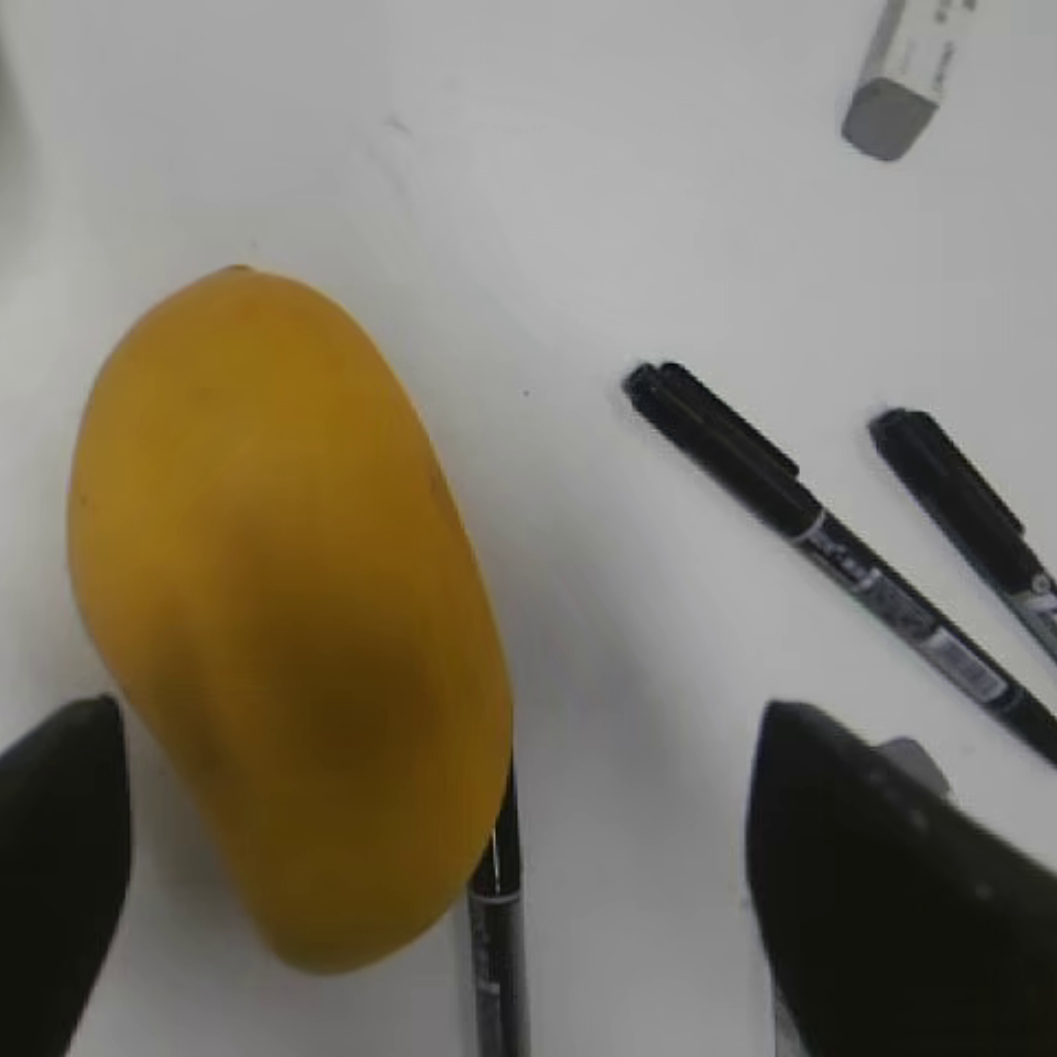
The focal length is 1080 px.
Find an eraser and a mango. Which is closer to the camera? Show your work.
Eraser: at (899, 97), depth ~ 23.3 cm
Mango: at (282, 593), depth ~ 15.3 cm
Comparison: 15.3 < 23.3
Closer: mango
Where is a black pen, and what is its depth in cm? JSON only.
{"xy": [672, 401], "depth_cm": 22.3}
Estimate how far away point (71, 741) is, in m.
0.105
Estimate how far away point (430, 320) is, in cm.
22.0
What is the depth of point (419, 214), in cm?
21.9
